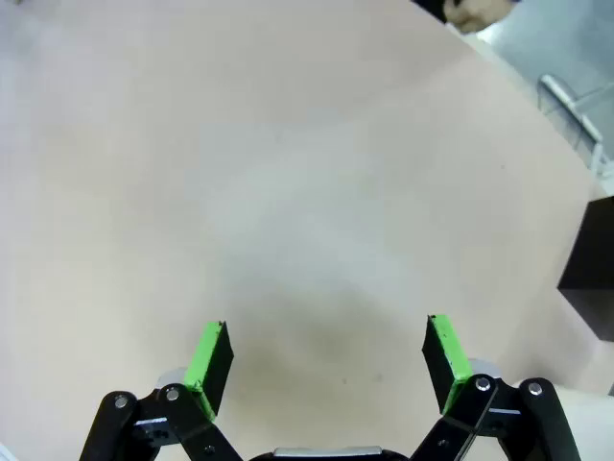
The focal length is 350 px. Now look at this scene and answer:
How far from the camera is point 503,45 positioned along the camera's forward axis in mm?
1293

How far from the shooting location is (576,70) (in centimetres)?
132.3

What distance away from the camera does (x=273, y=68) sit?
0.26 metres

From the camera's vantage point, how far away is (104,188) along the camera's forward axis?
0.24m

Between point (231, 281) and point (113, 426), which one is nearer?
point (113, 426)

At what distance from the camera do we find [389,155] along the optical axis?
10.38 inches

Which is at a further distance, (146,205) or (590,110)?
(590,110)

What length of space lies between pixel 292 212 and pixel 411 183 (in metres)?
0.10

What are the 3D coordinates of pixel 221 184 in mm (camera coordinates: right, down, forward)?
(-62, -40, 246)

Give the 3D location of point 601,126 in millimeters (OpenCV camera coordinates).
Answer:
(1535, -593, 1290)

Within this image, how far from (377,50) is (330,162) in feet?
0.38

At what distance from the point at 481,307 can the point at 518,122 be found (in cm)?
18.2

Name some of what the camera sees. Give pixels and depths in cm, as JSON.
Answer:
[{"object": "black box", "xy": [589, 273], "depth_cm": 24.4}]

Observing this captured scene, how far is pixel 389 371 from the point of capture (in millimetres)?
250

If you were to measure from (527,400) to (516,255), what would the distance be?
23.2cm

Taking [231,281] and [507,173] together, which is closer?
[231,281]

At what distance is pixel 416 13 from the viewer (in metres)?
0.28

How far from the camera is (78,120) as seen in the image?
0.775 ft
